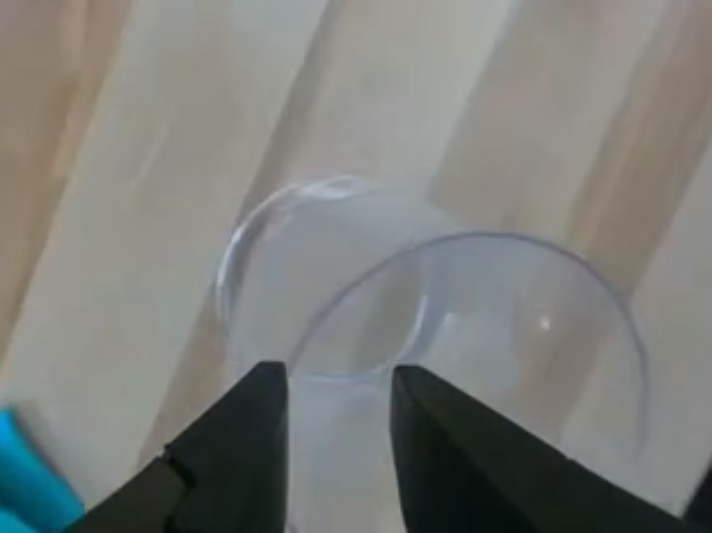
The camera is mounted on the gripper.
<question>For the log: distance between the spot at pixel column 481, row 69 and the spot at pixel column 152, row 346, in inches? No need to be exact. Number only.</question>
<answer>5</answer>
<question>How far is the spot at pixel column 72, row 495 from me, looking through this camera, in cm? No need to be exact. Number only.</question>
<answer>20</answer>
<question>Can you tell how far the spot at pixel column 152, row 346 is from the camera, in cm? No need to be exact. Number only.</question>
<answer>20</answer>
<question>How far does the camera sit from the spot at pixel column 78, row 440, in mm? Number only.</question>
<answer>200</answer>
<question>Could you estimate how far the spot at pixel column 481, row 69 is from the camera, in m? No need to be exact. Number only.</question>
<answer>0.21</answer>
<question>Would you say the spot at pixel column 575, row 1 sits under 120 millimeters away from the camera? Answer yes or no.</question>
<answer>no</answer>
